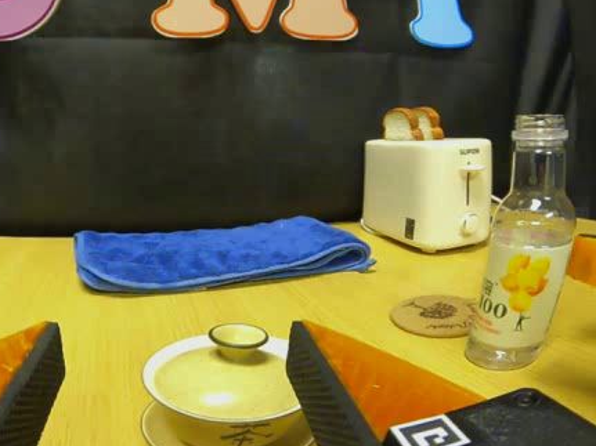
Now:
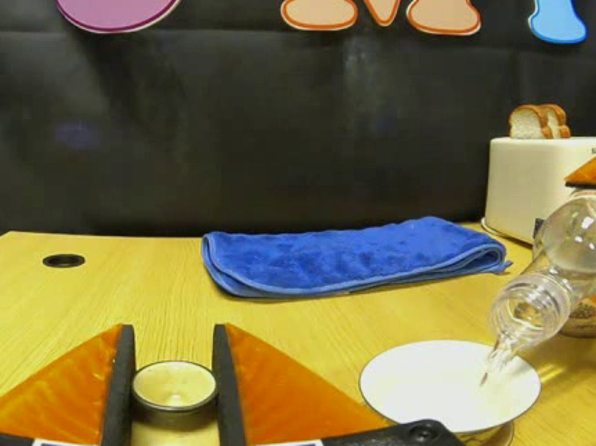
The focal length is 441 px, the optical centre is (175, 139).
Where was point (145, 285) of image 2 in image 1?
[18, 280]
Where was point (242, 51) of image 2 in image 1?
[117, 58]
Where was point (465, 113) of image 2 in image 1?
[340, 116]
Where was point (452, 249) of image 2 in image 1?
[313, 247]
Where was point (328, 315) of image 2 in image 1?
[180, 309]
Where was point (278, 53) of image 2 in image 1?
[151, 59]
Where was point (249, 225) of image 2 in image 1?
[125, 225]
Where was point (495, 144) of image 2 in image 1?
[369, 146]
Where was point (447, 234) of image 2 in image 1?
[312, 233]
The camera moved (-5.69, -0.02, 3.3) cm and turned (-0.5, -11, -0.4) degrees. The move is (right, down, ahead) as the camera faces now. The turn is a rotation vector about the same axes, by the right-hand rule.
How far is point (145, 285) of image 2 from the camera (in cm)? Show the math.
In image 1: (18, 280)
Lens distortion: too large to triangulate
Estimated depth ~ 43.9 cm
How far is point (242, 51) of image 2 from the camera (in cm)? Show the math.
In image 1: (117, 58)
Lens distortion: too large to triangulate
Estimated depth ~ 58.7 cm
